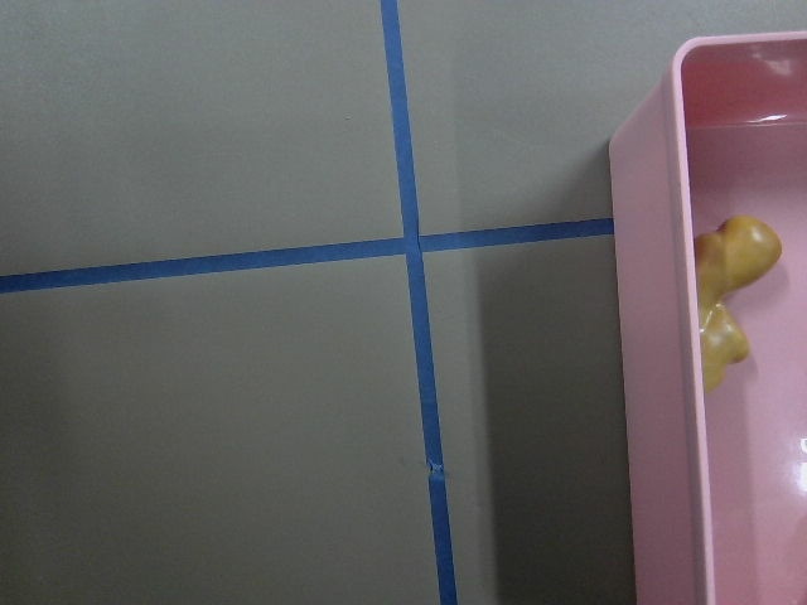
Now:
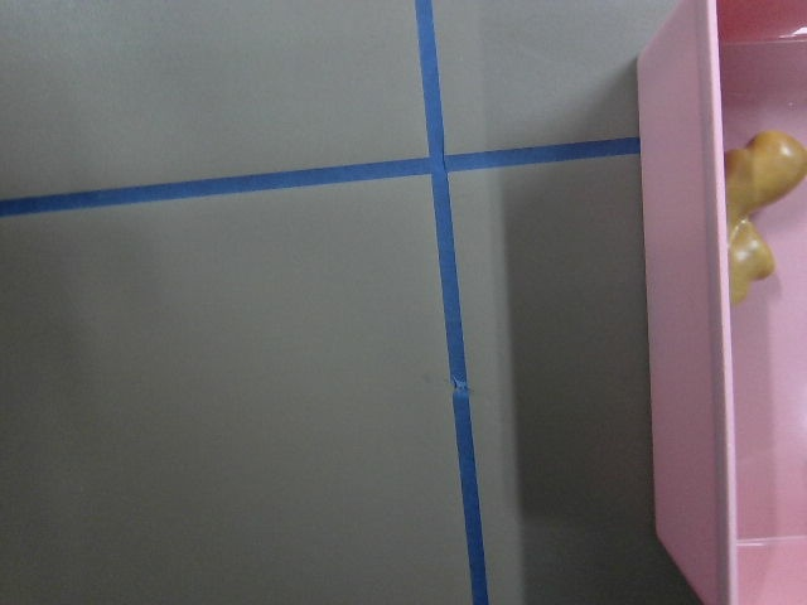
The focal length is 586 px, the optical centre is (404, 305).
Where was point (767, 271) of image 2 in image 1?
[742, 355]
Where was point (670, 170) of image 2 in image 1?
[642, 259]
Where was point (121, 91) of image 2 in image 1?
[92, 170]
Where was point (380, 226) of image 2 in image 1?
[354, 306]
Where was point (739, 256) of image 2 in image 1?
[713, 341]
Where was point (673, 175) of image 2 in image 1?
[646, 265]
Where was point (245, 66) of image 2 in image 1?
[218, 146]
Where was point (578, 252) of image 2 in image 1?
[554, 333]
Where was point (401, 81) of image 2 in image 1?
[375, 162]
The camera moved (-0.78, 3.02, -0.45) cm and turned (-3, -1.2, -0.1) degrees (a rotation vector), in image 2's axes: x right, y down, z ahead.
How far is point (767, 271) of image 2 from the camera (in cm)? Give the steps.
Same point in image 1: (742, 355)
Lens distortion: small
Without the rotation = (742, 355) rotated by (3, 1.2, 0.1) degrees = (757, 325)
Parallax in y = 325 - 271 = 54 px
Pixels from centre = 325 - 305 = 20 px
Depth = (focal length × move down - pixels from centre × move ahead) / parallax = (586 × 3.02 - 20 × (-0.45)) / 54 = (1769.72 - (-9)) / 54 = 1778.72 / 54 = 32.9 cm
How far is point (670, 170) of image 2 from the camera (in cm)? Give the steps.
Same point in image 1: (642, 259)
Lens distortion: small
Without the rotation = (642, 259) rotated by (3, 1.2, 0.1) degrees = (658, 228)
Parallax in y = 228 - 170 = 58 px
Pixels from centre = 228 - 305 = -77 px
Depth = (focal length × move down - pixels from centre × move ahead) / parallax = (586 × 3.02 - (-77) × (-0.45)) / 58 = (1769.72 - 34.65) / 58 = 1735.07 / 58 = 29.9 cm
